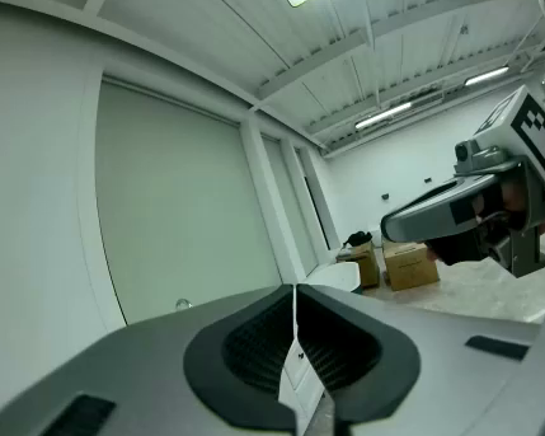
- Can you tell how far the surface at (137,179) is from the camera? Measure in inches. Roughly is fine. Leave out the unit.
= 43
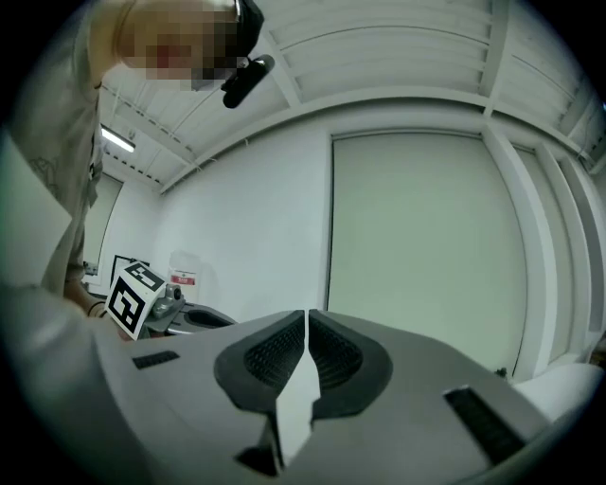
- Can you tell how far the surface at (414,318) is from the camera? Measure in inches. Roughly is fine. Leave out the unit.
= 25
